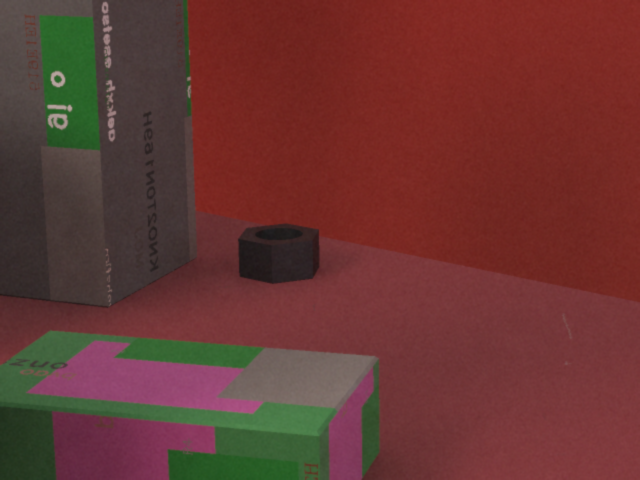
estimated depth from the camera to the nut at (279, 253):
21.2 inches
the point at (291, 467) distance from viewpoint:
13.6 inches
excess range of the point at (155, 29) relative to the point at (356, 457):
6.1 inches
